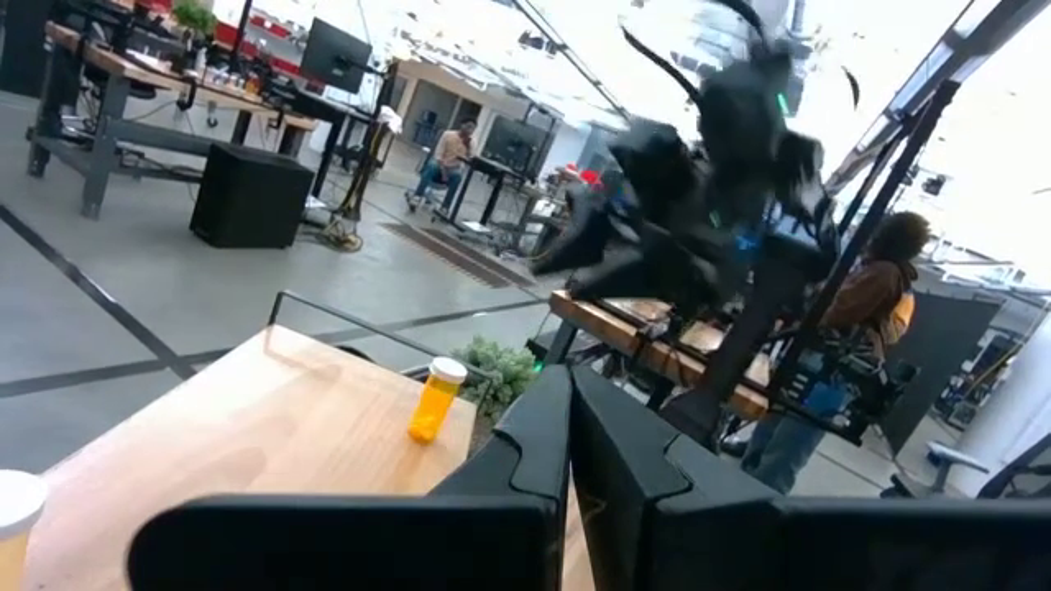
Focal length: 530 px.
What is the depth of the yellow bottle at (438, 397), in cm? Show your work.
Actual span ~ 6.9 cm
Opposite edges: (423, 443), (451, 360)
Apparent span = sqrt((451 - 423)**2 + (443 - 360)**2) = 88 px
Depth = focal length * actual span / apparent span = 530 * 6.9 / 88 = 41.6 cm
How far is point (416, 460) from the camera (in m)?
0.379
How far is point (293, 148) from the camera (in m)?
3.721
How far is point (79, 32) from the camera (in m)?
2.776
